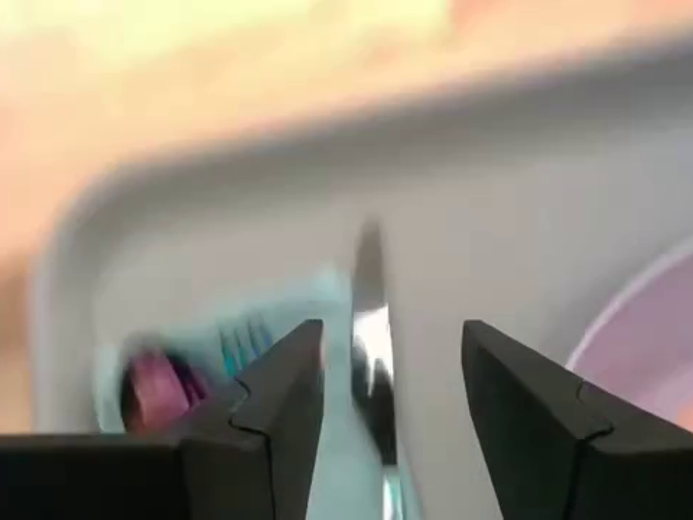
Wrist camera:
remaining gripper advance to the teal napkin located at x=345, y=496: 60 mm
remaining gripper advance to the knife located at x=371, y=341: 92 mm
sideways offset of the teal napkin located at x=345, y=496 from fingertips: left by 15 mm
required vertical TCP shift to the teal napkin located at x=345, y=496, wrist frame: down by 109 mm
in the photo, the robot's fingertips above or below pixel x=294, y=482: above
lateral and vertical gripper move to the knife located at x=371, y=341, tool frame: left by 4 mm / down by 51 mm
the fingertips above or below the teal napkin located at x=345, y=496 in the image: above
